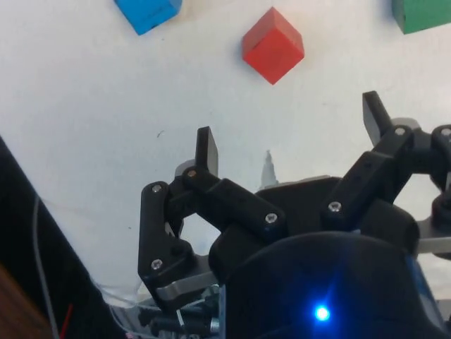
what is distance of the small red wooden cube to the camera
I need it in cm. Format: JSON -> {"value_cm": 45.2}
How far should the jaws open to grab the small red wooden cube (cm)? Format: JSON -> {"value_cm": 6.4}
